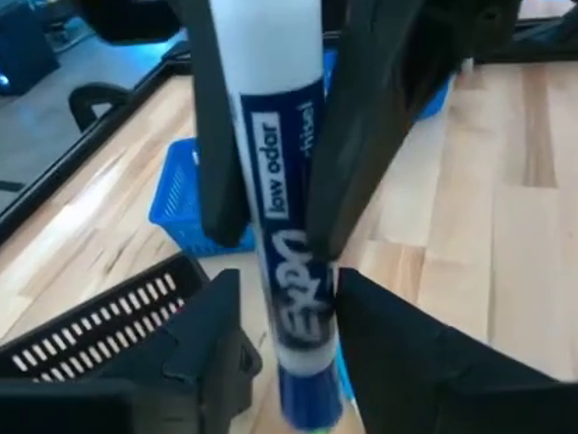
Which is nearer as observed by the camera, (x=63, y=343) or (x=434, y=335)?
(x=434, y=335)

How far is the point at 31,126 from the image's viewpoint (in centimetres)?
276.9

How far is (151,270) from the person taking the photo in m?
0.30

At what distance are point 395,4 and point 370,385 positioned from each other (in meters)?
0.07

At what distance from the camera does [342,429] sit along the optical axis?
26.0 centimetres

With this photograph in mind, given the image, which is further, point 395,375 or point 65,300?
point 65,300

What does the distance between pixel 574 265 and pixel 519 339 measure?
7.4 cm

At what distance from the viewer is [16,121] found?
9.400 feet

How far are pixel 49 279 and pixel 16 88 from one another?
3.53 meters

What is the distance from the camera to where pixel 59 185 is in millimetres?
506

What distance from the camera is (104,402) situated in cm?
3.4

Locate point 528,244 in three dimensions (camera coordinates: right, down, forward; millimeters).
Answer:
(169, 19, 336)

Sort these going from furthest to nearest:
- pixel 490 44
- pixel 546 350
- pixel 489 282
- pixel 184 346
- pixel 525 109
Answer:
pixel 525 109, pixel 489 282, pixel 546 350, pixel 490 44, pixel 184 346

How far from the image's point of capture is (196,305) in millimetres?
83

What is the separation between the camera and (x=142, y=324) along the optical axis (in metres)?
0.32

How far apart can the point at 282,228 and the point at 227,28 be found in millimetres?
37

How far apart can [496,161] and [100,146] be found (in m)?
0.45

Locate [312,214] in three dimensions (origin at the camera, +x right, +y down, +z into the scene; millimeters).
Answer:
(4, 0, 81)

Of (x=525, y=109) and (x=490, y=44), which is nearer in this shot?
(x=490, y=44)

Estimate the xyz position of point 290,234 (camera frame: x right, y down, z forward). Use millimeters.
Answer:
(0, 3, 88)

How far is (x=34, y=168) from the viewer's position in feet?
7.72

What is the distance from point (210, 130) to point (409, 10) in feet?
0.14

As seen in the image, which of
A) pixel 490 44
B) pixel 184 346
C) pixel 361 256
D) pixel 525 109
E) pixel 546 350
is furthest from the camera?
pixel 525 109
